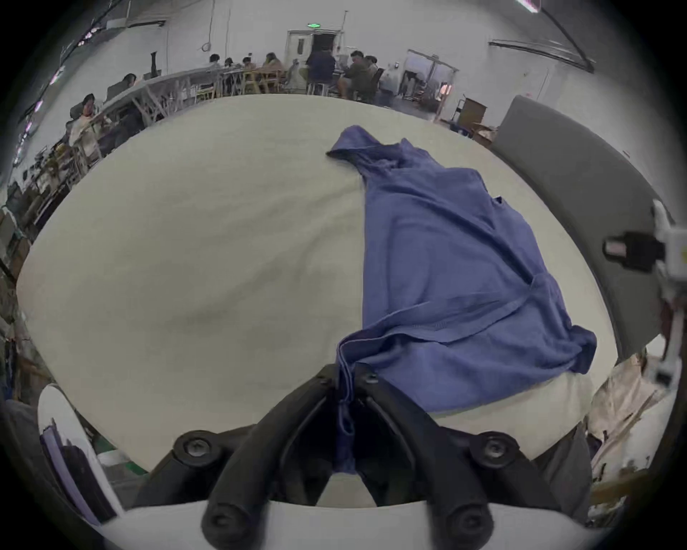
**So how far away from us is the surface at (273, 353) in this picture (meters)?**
0.139 meters.

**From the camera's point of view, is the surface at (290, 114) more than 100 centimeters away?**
No.

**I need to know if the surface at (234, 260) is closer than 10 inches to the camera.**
Yes.

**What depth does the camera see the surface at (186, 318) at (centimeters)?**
13.6 centimeters.

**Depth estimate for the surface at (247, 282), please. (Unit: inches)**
6.5 inches.

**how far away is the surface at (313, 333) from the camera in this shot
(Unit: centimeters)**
15.3 centimeters.

